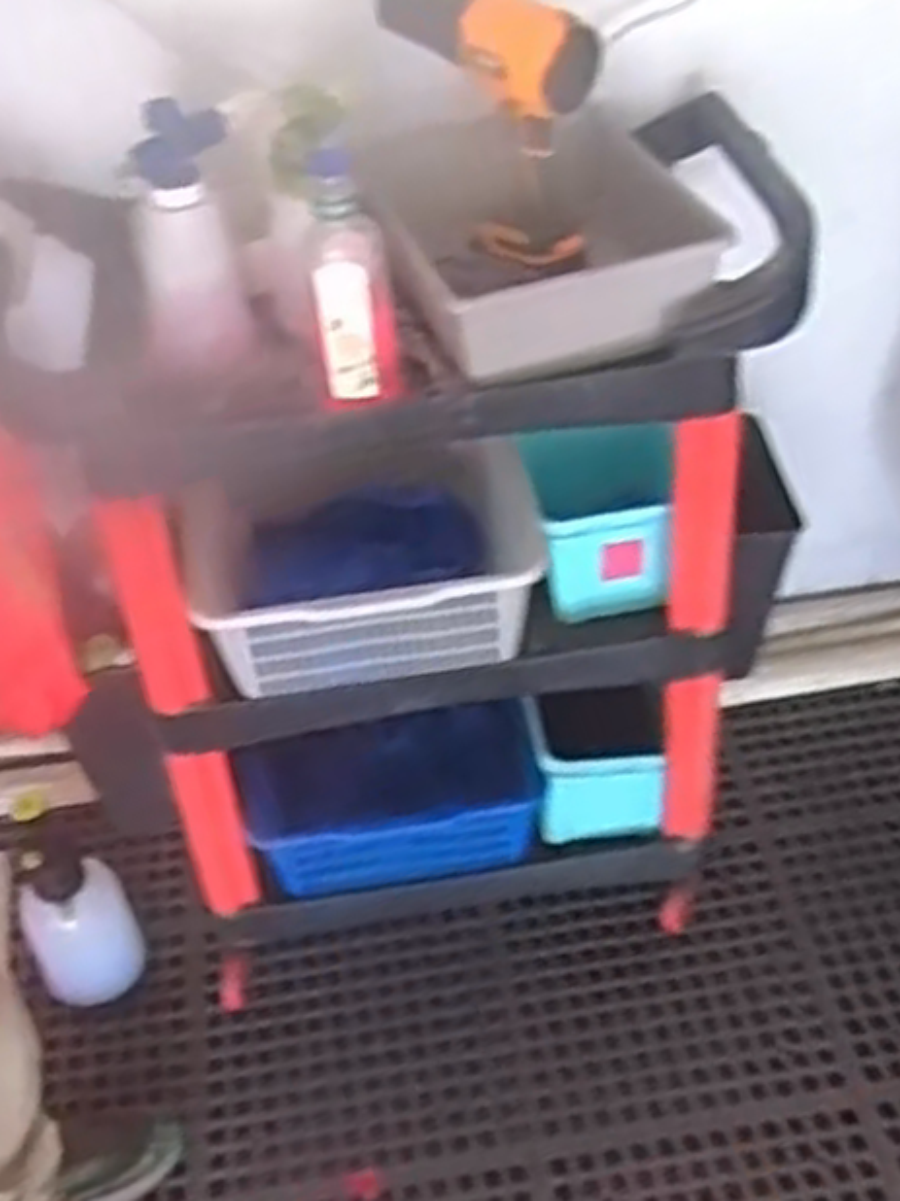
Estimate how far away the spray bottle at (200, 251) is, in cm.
137.8
